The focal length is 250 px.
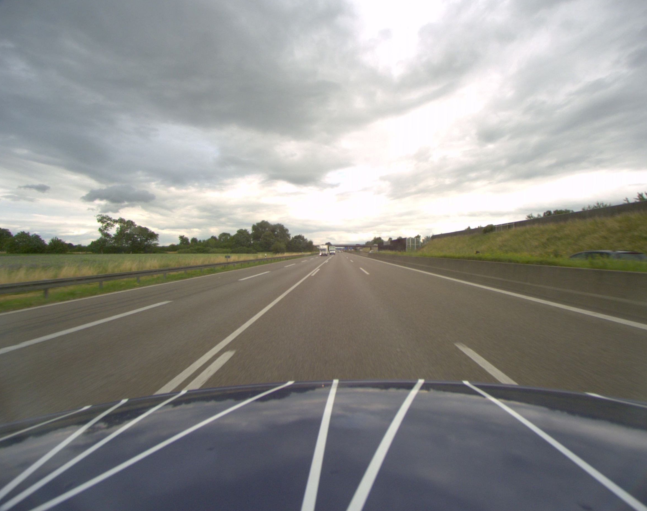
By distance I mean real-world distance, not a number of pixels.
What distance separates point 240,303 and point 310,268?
49.7 feet

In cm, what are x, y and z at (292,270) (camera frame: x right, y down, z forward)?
(-259, 130, 2162)

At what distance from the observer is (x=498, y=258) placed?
10435mm

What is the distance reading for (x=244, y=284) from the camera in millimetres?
13200

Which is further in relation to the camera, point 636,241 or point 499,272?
point 636,241

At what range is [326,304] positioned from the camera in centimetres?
784

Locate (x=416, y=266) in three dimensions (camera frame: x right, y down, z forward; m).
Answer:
(7.43, 0.90, 19.68)

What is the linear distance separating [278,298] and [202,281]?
26.5 ft

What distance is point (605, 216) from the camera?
34.0m

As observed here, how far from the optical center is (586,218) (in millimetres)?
36845

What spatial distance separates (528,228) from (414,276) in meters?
47.2

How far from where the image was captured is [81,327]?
630 centimetres

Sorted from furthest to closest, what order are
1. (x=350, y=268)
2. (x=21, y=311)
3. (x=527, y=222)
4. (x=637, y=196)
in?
1. (x=527, y=222)
2. (x=637, y=196)
3. (x=350, y=268)
4. (x=21, y=311)

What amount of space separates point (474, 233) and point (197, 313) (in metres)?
78.2

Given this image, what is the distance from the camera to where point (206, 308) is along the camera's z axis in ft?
26.0

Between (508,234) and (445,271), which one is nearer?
(445,271)

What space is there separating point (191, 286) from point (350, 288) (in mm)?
8286

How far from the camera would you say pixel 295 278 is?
15.8 meters

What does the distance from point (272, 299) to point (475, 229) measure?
7512 cm

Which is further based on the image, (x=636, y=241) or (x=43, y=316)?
(x=636, y=241)

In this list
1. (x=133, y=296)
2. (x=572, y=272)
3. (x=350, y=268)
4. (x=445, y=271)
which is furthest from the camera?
(x=350, y=268)

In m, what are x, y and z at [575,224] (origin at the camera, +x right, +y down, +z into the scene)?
(38.82, -4.81, 36.91)

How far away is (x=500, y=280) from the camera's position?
30.7 ft
